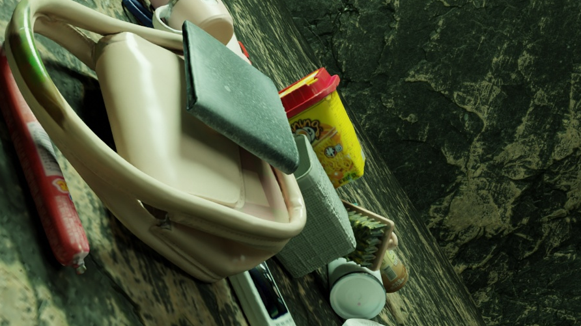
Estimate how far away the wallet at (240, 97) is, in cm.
45.3
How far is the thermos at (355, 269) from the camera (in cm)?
80.8
